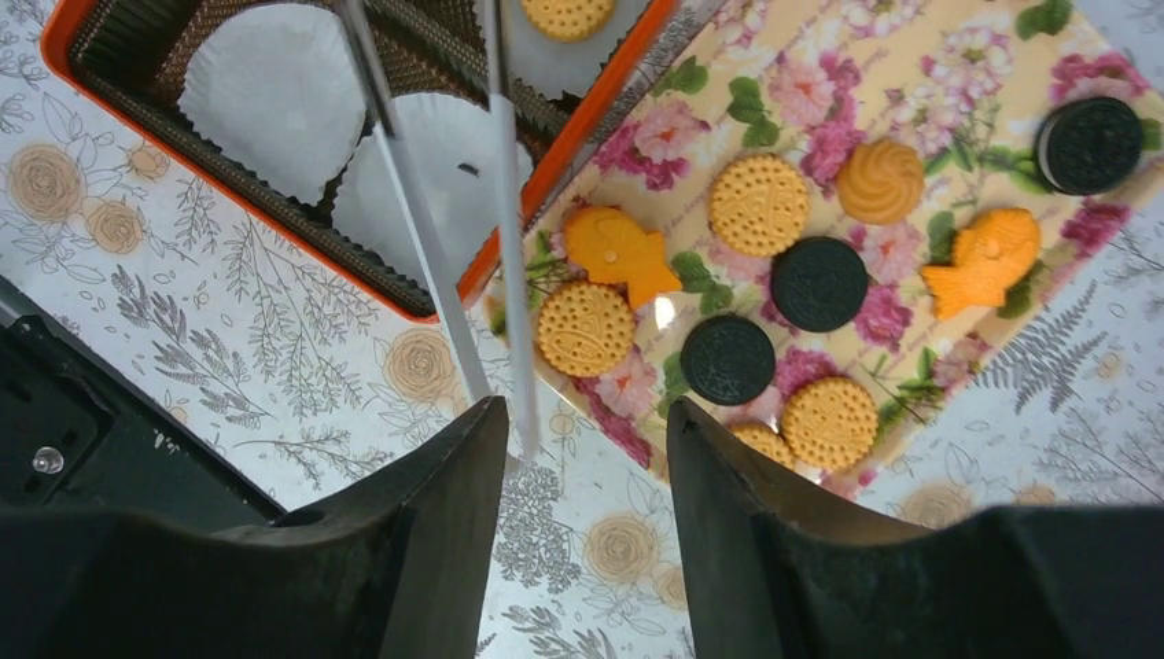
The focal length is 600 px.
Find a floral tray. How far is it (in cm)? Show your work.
Position in the image: (798, 81)
Edges: (677, 64), (984, 364)
Size in pixels = sqrt((984 - 677)**2 + (364 - 64)**2) = 429 px
Actual size ~ 21.3 cm
Distance from the camera = focal length * actual size / size in pixels = 600 * 21.3 / 429 = 29.8 cm
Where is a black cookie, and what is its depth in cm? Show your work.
Position in the image: (729, 356)
Edges: (681, 361), (774, 361)
Size in pixels = 774 - 681 = 93 px
Actual size ~ 4.6 cm
Distance from the camera = focal length * actual size / size in pixels = 600 * 4.6 / 93 = 29.7 cm
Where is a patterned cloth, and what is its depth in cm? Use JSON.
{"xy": [301, 378], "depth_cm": 31.6}
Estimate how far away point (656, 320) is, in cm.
30.4
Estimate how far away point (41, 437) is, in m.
0.31
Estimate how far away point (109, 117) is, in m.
0.30
